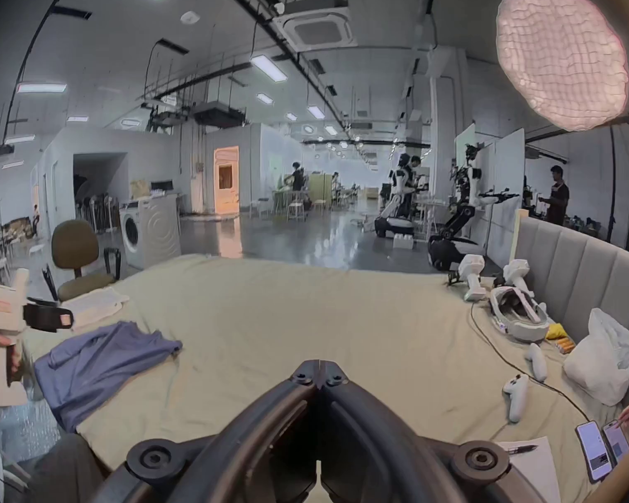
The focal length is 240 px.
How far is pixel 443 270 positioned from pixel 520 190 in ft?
4.376

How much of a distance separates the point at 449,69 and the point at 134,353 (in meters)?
7.426

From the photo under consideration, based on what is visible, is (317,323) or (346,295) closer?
(317,323)

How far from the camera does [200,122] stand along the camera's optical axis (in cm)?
608.2

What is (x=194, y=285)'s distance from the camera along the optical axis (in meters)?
0.931

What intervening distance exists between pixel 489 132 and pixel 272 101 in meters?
6.706

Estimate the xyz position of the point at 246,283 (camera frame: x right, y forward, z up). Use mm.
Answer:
(-291, 976, -137)

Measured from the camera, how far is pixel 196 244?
369.4cm

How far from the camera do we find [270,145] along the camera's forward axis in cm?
680.3

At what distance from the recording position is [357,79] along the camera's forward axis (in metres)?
6.377

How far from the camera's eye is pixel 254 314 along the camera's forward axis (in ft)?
2.414

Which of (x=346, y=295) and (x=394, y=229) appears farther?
(x=394, y=229)

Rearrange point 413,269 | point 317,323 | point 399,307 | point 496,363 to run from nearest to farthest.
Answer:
point 496,363 → point 317,323 → point 399,307 → point 413,269

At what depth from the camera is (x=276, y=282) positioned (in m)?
1.000

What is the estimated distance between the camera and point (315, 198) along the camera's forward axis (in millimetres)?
7030

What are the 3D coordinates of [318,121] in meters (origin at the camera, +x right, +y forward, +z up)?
(0.091, 7.059, 4.294)

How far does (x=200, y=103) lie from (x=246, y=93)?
1.536 meters

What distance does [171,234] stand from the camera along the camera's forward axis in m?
2.572

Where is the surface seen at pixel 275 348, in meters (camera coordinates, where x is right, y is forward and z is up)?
(-0.102, 0.573, -0.250)

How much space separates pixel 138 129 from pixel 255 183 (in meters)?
4.532

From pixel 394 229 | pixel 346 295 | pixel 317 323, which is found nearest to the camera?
pixel 317 323

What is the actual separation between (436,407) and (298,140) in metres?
8.012

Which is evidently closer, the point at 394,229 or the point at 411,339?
the point at 411,339
